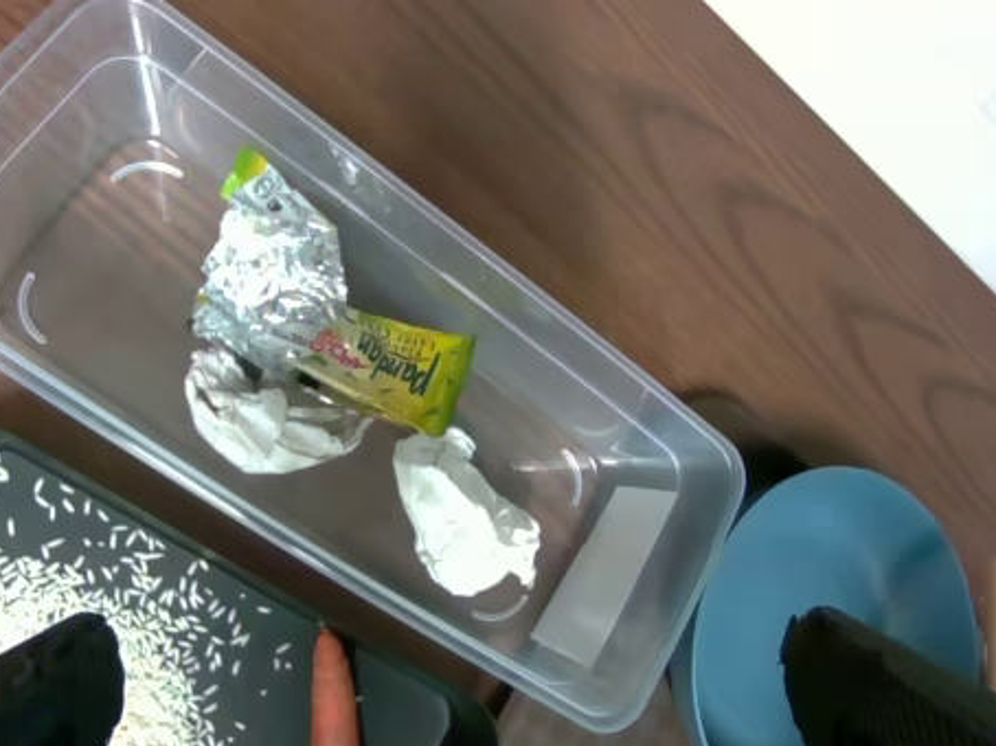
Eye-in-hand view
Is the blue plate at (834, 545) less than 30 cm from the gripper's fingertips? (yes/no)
No
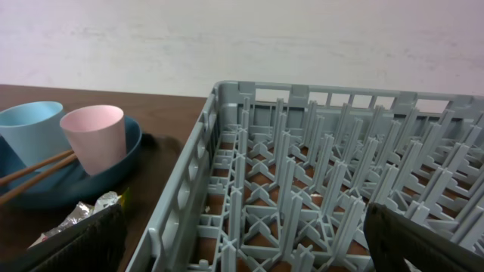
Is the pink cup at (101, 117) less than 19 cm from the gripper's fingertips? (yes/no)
No
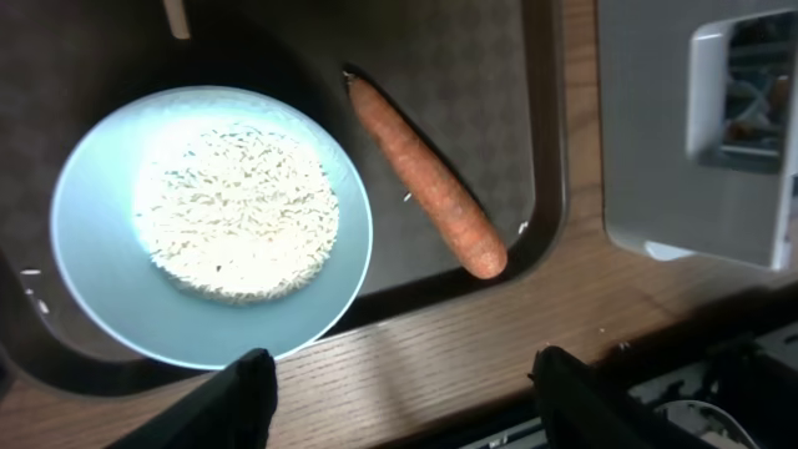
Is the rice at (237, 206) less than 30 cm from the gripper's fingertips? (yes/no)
Yes
